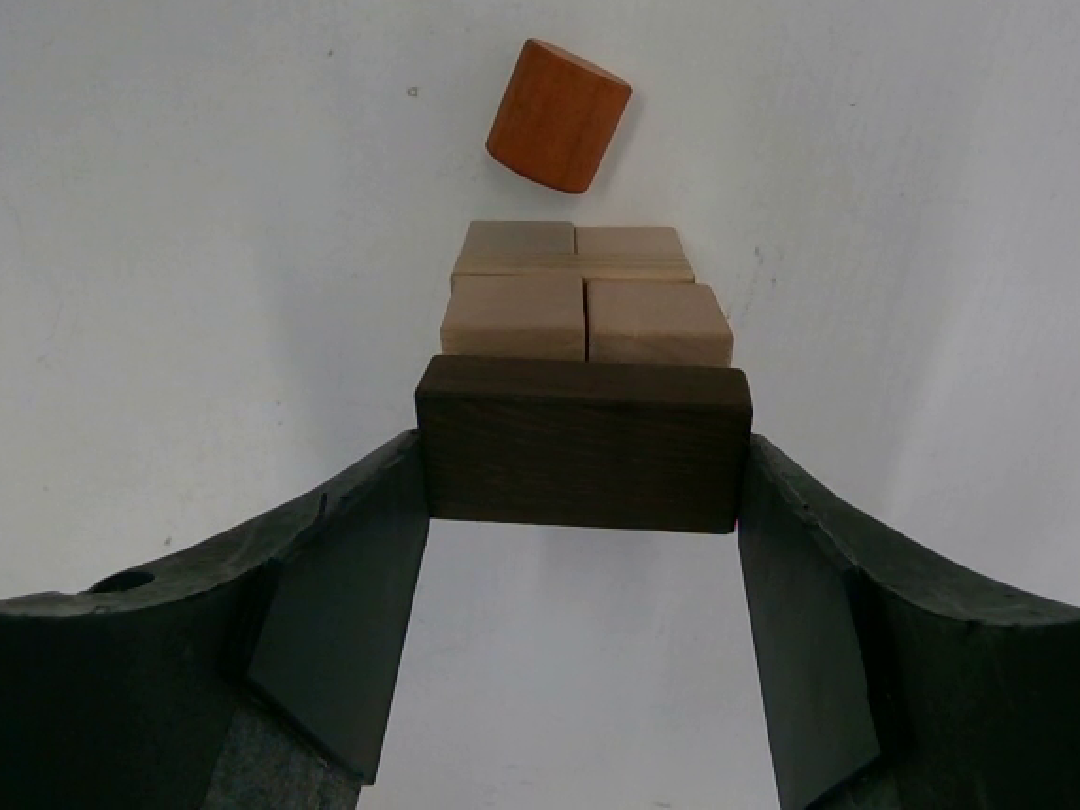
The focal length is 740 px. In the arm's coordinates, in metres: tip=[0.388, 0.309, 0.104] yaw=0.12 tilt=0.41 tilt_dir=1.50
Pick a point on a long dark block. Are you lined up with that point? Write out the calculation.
Long dark block: at (584, 442)
Where the gripper would land: (583, 444)
Offset right in the image ≈ 0.000 m
Offset up in the image ≈ 0.007 m
Image right, in the arm's axes = (cos(yaw), sin(yaw)) = (cos(0.12), sin(0.12)) = (0.993, 0.120)
Image up, in the arm's axes = (-sin(yaw), cos(yaw)) = (-0.120, 0.993)
Move = offset right * image right + offset up * image up = 0.000 * (0.993, 0.120) + 0.007 * (-0.120, 0.993) = (-0.001, 0.007) m
New position = tip + move = (0.388, 0.309) + (-0.001, 0.007) = (0.387, 0.316) m
Length of the move = sqrt((-0.001)^2 + 0.007^2) = 0.007 m
Lined up (within 0.02 m)? 0.007 < 0.02, so yes
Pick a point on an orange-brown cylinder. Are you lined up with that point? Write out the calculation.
Orange-brown cylinder: at (559, 116)
Where the gripper would land: (583, 444)
Offset right in the image ≈ -0.002 m
Offset up in the image ≈ 0.055 m
Image right, in the arm's axes = (cos(yaw), sin(yaw)) = (cos(0.12), sin(0.12)) = (0.993, 0.120)
Image up, in the arm's axes = (-sin(yaw), cos(yaw)) = (-0.120, 0.993)
Move = offset right * image right + offset up * image up = -0.002 * (0.993, 0.120) + 0.055 * (-0.120, 0.993) = (-0.009, 0.054) m
New position = tip + move = (0.388, 0.309) + (-0.009, 0.054) = (0.379, 0.363) m
Length of the move = sqrt((-0.009)^2 + 0.054^2) = 0.055 m
Lined up (within 0.02 m)? 0.055 >= 0.02, so no
